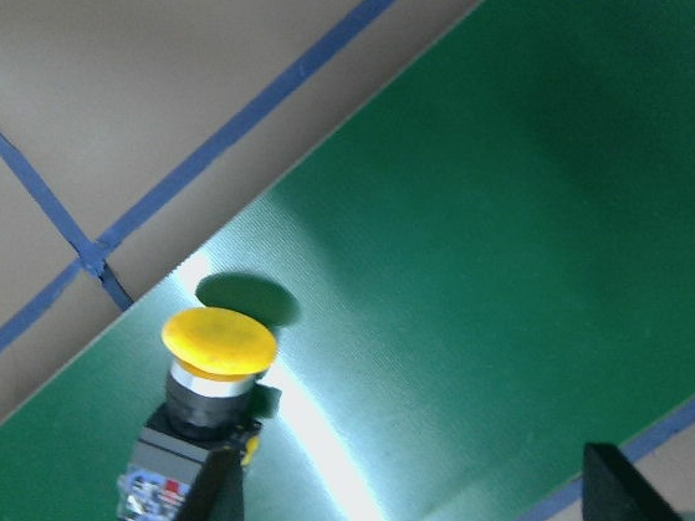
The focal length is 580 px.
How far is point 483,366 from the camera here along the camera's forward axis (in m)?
0.209

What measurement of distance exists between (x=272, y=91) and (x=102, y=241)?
0.387ft

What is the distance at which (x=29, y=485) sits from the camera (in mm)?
247

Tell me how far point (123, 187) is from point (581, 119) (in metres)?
0.219

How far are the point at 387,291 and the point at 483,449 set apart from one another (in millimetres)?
67

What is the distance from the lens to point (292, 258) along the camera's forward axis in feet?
0.710

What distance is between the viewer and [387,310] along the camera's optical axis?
21.4cm

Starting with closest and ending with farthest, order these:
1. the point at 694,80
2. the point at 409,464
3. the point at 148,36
the point at 694,80 → the point at 409,464 → the point at 148,36

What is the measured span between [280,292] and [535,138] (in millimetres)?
108

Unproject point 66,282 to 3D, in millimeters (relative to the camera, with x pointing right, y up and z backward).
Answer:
(-147, -12, -308)

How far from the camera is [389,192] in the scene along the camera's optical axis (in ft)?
0.682

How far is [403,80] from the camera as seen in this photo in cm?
20.0

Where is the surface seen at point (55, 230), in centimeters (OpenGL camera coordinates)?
(-15.2, 1.6, -30.5)

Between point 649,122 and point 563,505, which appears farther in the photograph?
point 563,505

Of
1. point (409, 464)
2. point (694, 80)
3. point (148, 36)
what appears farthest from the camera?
point (148, 36)

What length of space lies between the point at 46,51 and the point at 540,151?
247 millimetres

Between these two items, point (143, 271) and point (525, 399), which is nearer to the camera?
point (525, 399)

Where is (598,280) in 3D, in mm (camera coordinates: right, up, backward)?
(87, -7, -199)

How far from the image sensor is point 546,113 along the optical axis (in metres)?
0.196

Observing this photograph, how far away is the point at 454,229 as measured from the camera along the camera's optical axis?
0.207 m

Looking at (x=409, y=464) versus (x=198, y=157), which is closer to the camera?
(x=409, y=464)

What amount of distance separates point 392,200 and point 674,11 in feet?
0.368

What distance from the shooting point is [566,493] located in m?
0.286
